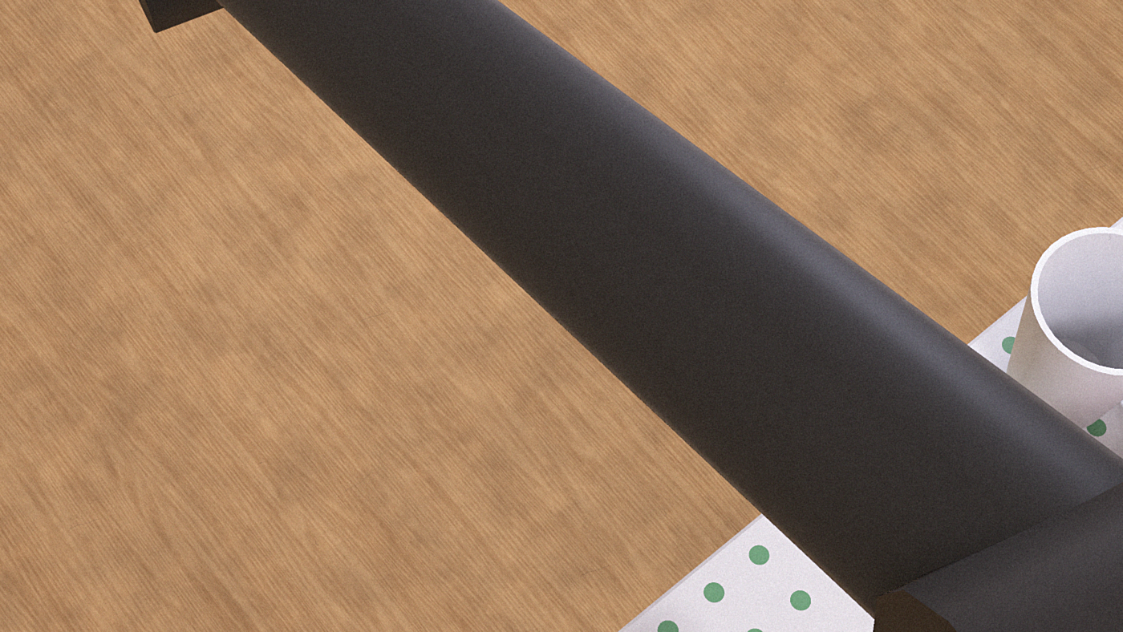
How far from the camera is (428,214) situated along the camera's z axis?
1947 mm

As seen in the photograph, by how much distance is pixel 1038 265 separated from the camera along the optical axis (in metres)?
0.791

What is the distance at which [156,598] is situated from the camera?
1.749m

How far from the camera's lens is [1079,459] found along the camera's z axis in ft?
1.049

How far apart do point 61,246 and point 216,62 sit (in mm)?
291

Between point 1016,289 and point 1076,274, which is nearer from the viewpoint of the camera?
point 1076,274

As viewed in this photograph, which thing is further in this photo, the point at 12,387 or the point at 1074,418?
the point at 12,387

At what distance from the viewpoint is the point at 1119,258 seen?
813 mm

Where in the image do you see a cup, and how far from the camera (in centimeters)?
[1079, 322], 86.2 centimeters

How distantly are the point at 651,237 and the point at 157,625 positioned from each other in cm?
145.6

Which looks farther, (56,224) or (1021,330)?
(56,224)

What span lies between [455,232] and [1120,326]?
1166mm

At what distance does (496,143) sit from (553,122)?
1.6 centimetres

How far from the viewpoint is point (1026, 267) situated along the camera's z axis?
192.1 cm

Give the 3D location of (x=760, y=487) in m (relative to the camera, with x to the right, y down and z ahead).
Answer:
(0.042, 0.036, 0.358)

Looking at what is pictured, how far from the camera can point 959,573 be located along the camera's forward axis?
0.300m

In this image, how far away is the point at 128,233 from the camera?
6.345 feet

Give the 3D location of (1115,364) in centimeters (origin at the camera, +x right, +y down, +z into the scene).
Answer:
(27.8, 2.4, 85.7)
